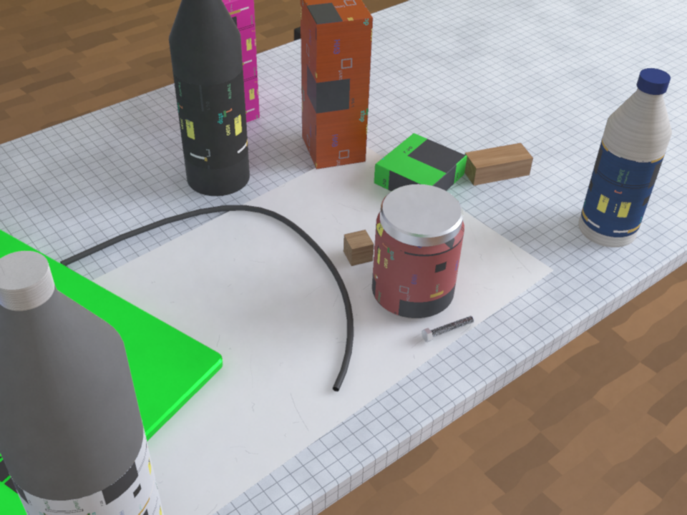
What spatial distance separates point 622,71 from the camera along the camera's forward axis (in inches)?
48.29

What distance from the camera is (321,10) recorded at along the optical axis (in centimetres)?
92.4

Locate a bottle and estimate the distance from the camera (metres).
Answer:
(627, 164), 0.866 metres

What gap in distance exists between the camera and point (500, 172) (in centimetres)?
101.7

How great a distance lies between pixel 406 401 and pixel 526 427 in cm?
107.2

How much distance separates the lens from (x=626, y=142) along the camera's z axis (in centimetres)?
85.3

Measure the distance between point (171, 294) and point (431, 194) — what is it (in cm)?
28.6

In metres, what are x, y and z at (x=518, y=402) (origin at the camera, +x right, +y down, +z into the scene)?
(0.379, 0.314, 1.821)

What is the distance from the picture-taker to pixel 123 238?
926 mm

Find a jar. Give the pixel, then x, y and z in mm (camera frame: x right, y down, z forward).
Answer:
[417, 250], at (69, -6, 787)

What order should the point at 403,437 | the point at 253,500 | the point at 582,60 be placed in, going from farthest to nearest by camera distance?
1. the point at 582,60
2. the point at 403,437
3. the point at 253,500

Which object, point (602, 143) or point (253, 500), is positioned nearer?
point (253, 500)

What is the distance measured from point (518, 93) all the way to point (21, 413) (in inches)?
34.79

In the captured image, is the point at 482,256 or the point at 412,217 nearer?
the point at 412,217

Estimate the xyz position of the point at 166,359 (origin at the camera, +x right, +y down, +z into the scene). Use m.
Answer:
(-0.167, 0.096, 0.791)

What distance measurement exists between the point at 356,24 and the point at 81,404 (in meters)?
0.577

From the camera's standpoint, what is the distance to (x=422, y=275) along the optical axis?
805 millimetres

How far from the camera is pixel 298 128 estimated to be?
3.606 ft

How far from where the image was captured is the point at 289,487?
27.90 inches
